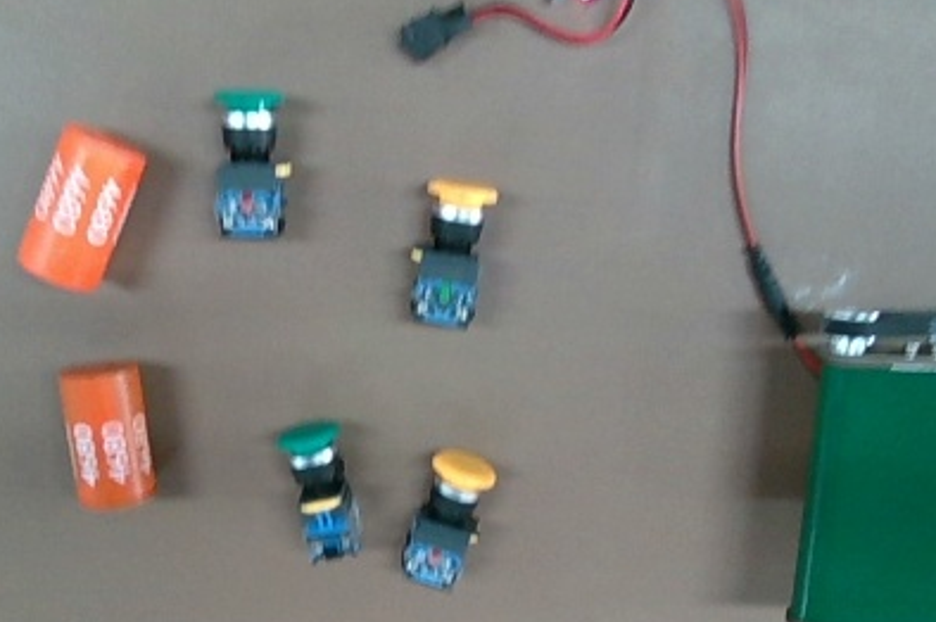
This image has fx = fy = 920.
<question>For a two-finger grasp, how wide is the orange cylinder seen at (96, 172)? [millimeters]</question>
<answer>46 millimeters wide.</answer>
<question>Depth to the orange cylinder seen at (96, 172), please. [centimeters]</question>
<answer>Depth: 48.6 centimeters.</answer>
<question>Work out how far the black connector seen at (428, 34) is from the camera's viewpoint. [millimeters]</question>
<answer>Roughly 494 millimeters from the viewpoint.</answer>
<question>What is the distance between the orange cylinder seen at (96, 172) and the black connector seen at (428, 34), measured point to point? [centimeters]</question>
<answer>The distance is about 19.2 centimeters.</answer>
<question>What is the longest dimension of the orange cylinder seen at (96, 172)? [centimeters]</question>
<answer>8.6 centimeters, roughly.</answer>
